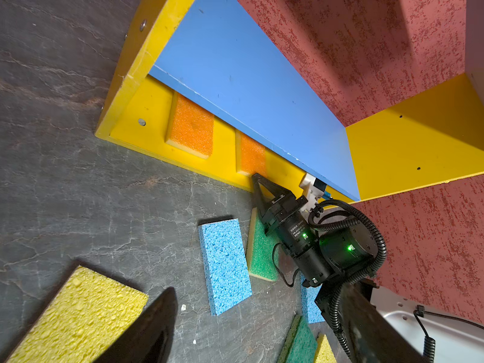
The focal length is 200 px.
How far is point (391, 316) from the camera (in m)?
0.276
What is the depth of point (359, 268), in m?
0.290
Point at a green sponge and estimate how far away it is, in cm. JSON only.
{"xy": [259, 242], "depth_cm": 38.7}
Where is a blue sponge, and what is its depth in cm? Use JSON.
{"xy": [221, 242], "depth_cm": 32.4}
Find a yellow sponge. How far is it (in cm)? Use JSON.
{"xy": [94, 308], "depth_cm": 19.5}
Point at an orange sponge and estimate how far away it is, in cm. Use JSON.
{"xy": [189, 132], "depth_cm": 31.2}
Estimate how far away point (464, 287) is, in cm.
57.7
